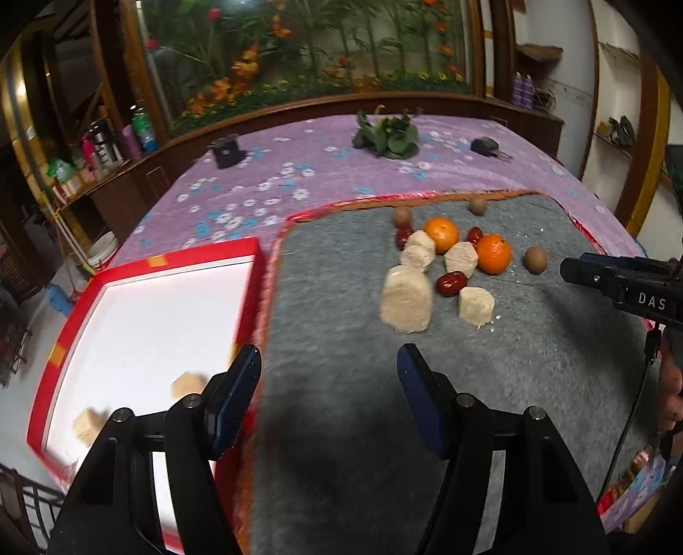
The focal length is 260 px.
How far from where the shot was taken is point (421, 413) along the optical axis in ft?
0.237

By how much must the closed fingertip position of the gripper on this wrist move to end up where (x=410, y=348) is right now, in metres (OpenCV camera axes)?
(0.032, -0.008, -0.034)

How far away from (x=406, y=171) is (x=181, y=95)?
4.656 ft

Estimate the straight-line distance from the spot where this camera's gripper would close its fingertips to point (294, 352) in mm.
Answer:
59

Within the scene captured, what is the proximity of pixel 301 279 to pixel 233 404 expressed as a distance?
15.9 centimetres

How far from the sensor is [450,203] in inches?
10.95

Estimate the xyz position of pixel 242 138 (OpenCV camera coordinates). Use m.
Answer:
(-0.248, -0.410, 0.655)

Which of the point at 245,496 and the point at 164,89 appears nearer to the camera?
the point at 245,496

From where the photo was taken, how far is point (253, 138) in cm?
62.5

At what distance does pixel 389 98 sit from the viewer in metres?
1.075

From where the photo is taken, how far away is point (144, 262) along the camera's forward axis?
0.851 ft

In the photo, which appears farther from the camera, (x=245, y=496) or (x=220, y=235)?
(x=220, y=235)

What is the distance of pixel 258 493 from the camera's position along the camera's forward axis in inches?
4.43

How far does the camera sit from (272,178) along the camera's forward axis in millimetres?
409

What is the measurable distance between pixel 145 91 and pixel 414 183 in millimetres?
1511

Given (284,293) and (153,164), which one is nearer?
(284,293)

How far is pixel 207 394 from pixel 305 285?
153 mm

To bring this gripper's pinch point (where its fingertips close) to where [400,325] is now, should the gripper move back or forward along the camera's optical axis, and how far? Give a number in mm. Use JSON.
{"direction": "forward", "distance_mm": 50}

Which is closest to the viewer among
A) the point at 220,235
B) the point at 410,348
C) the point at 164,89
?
the point at 410,348

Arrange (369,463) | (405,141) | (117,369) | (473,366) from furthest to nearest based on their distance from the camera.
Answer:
(405,141), (117,369), (473,366), (369,463)

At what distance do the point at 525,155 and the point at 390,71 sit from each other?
3.492 feet

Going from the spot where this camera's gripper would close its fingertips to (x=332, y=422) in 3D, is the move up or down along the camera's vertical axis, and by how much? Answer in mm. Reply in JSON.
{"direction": "down", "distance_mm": 52}

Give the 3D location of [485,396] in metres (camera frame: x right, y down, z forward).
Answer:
(0.101, 0.075, 0.137)

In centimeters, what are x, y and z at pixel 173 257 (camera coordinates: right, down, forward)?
(-17.4, -2.5, 25.9)

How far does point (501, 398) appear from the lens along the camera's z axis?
13.2 cm

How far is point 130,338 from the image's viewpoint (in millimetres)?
206

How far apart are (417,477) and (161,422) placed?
132mm
